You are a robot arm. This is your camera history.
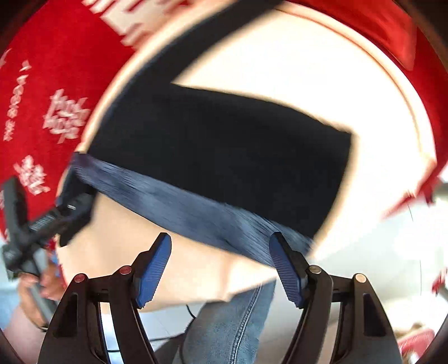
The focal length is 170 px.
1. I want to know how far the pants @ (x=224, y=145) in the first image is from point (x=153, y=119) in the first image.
Somewhere around 119mm.
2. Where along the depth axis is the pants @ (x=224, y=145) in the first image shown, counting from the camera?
Somewhere near 160mm.
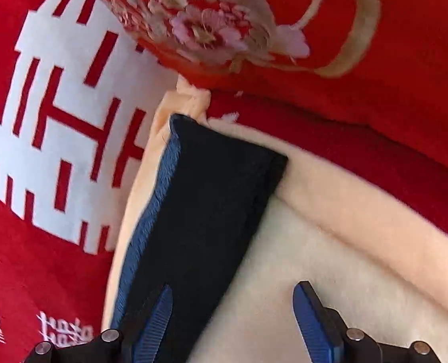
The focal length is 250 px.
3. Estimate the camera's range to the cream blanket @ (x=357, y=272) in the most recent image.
Around 97mm.
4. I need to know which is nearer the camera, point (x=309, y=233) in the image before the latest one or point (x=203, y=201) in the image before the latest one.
The nearer one is point (x=309, y=233) in the image before the latest one.
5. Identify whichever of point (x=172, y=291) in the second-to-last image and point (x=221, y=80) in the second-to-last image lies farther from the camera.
Point (x=172, y=291) in the second-to-last image, it's more distant.
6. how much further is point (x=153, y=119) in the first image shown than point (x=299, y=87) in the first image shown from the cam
Close to 84mm.
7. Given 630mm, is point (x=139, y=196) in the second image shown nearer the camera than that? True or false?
True
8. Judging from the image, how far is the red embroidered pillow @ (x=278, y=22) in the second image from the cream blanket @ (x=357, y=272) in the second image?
Somewhere around 112mm.
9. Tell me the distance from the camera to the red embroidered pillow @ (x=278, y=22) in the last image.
Maybe 74mm.
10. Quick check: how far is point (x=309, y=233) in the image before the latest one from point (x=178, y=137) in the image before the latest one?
~168mm
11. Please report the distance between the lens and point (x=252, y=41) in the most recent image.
Roughly 99mm from the viewpoint.
